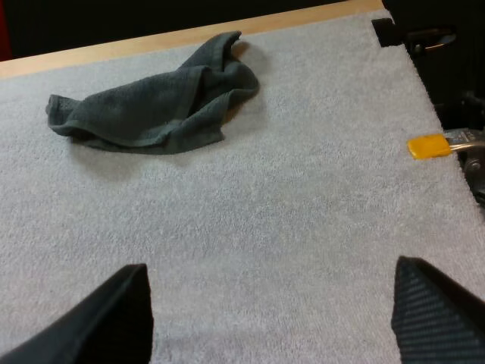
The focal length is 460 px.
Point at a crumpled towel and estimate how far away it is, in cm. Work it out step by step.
Location: (152, 111)
Edges: (72, 141), (254, 75)
Apparent size = √((254 − 72)² + (141 − 75)²) = 194 px
True size ≈ 22.1 cm
Distance from the camera = focal length × true size / apparent size = 460 × 22.1 / 194 = 52.4 cm
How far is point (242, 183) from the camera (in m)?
0.436
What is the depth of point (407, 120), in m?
0.461
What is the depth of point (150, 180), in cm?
45.7
